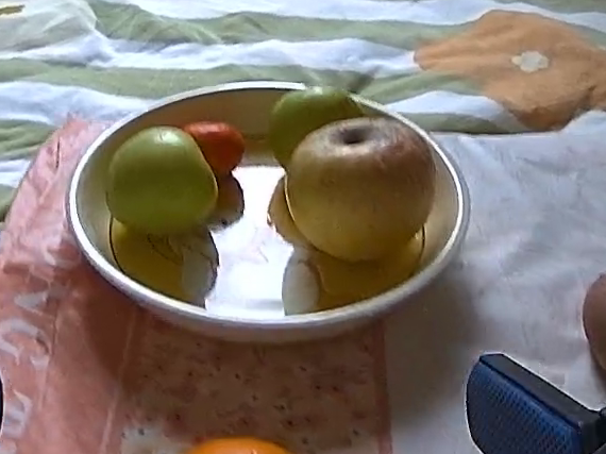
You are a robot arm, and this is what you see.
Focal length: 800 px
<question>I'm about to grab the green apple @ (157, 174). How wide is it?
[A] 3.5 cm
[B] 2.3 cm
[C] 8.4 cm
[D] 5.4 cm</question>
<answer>D</answer>
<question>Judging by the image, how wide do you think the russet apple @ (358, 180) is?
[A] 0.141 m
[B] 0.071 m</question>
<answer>B</answer>
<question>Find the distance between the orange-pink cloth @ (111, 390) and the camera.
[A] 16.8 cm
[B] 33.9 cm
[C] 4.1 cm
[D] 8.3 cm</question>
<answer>B</answer>
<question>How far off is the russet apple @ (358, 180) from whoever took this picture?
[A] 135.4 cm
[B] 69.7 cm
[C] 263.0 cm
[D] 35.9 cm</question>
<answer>D</answer>
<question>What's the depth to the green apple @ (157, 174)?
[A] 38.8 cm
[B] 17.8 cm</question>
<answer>A</answer>
